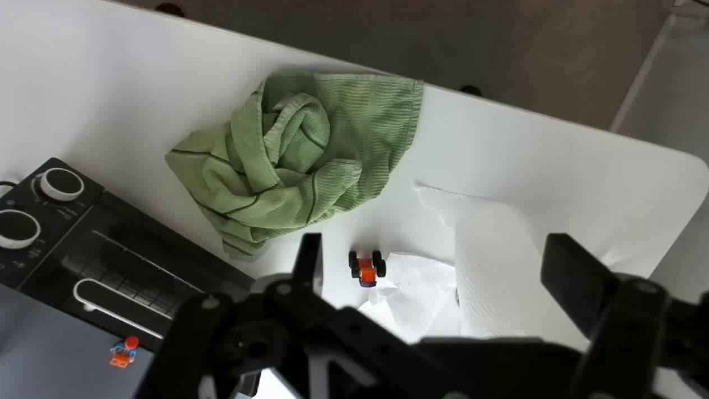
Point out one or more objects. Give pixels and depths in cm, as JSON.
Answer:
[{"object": "crumpled paper sheet", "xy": [419, 286], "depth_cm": 72.2}, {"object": "green cloth", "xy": [298, 162], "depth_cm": 56.4}]

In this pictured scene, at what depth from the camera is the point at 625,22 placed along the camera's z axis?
1.304 m

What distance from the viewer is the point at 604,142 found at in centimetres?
62.8

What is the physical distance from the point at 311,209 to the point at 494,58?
101.6 cm

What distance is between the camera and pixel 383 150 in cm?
58.8

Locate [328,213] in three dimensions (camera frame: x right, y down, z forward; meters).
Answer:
(-0.039, 0.021, 0.616)

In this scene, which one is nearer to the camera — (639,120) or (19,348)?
(19,348)

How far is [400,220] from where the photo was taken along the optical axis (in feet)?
2.160

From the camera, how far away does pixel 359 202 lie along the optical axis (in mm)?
597

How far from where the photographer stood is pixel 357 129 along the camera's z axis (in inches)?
22.55

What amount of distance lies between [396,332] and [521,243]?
0.929ft

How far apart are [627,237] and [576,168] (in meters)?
0.192

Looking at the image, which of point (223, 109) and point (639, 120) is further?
point (639, 120)

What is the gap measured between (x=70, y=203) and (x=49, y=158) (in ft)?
0.322

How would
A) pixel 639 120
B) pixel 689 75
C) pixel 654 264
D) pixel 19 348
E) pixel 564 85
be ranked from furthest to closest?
pixel 564 85, pixel 639 120, pixel 689 75, pixel 654 264, pixel 19 348

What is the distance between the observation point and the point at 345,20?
1.229 m

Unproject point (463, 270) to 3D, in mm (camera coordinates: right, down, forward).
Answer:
(166, 109, 624)

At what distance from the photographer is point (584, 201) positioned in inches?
26.63
